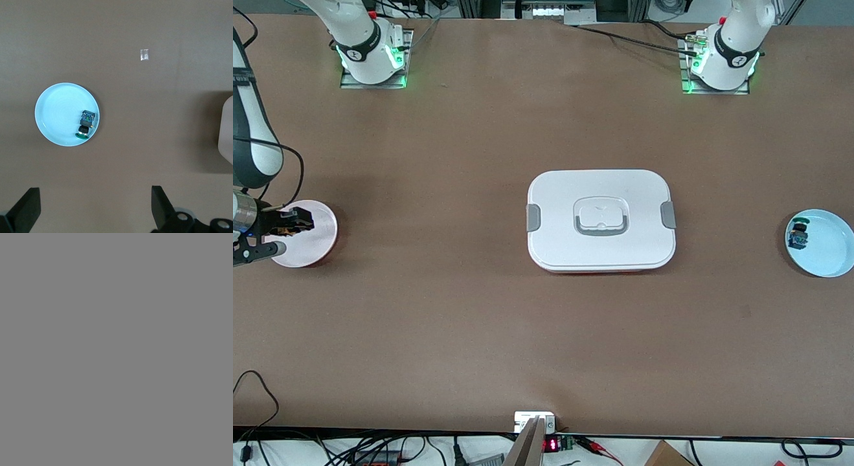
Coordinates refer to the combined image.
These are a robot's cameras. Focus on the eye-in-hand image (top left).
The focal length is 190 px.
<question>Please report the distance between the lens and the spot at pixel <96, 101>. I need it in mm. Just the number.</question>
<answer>541</answer>
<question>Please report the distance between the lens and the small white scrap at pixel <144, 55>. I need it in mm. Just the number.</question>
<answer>520</answer>
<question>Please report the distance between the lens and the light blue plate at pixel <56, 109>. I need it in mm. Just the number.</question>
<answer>539</answer>
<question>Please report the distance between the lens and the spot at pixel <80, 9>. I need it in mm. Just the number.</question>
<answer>494</answer>
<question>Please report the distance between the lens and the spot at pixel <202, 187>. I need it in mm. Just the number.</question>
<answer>604</answer>
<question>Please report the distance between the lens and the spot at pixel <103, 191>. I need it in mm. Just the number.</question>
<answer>598</answer>
